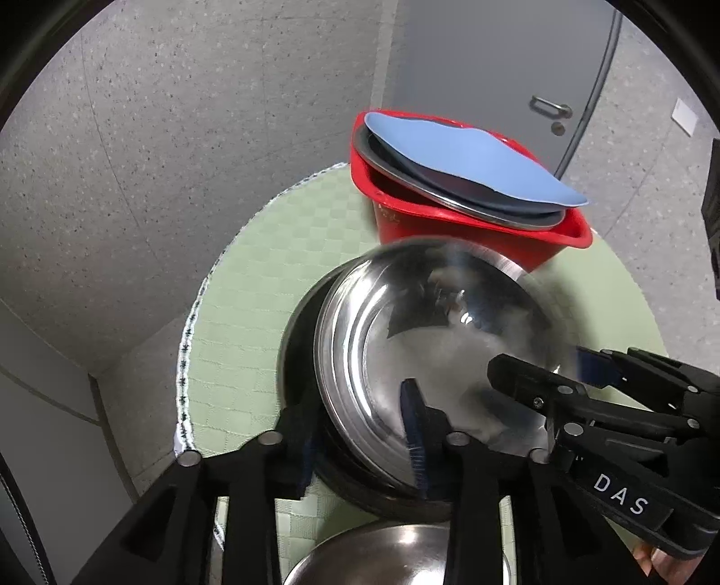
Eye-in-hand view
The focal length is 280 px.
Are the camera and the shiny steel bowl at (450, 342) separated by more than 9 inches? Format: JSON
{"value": false}
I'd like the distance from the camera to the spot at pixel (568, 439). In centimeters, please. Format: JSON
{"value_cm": 6.3}
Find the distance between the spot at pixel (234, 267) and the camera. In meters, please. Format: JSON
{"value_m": 0.231}
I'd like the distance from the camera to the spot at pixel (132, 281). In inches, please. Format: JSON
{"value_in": 31.6}
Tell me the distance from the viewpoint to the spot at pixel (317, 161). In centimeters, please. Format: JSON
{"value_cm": 105.7}
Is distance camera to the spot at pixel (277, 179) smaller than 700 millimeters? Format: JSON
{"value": false}
